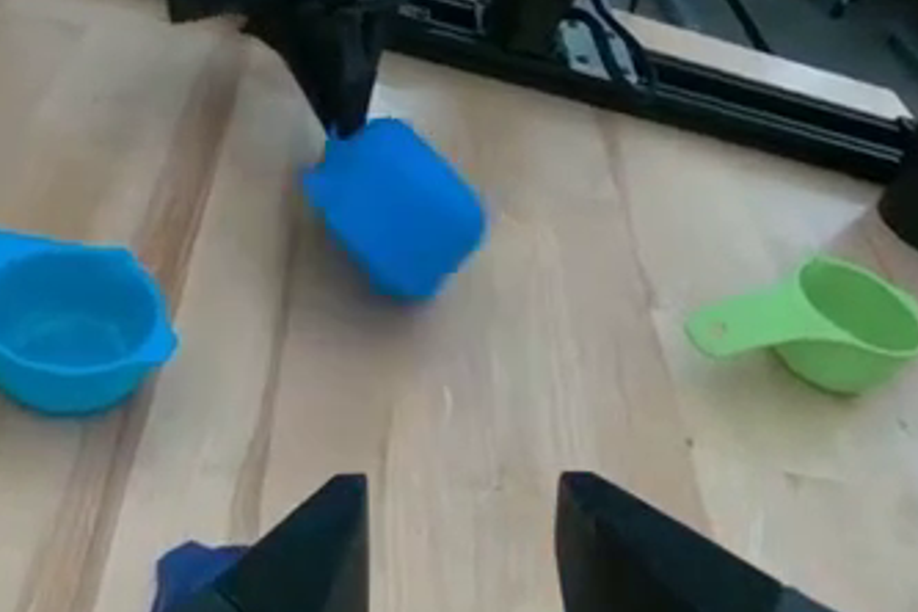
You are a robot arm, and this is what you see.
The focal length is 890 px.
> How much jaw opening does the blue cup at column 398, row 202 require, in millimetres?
About 56 mm.
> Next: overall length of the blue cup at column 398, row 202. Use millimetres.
About 84 mm.
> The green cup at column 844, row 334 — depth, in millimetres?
About 424 mm.
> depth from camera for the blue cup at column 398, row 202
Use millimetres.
About 381 mm.
